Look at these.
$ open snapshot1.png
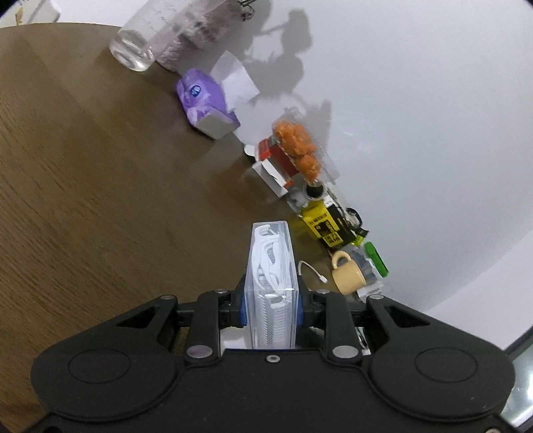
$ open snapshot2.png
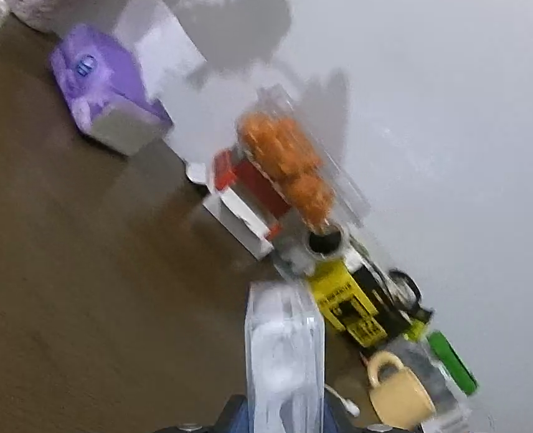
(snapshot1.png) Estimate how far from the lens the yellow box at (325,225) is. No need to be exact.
Approx. 808 mm

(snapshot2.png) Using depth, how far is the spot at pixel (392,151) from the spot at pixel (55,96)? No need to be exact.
Approx. 523 mm

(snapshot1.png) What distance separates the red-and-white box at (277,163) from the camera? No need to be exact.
Approx. 638 mm

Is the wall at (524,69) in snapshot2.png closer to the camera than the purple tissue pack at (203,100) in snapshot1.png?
No

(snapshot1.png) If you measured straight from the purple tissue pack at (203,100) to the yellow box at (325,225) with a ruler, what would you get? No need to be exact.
Approx. 553 mm

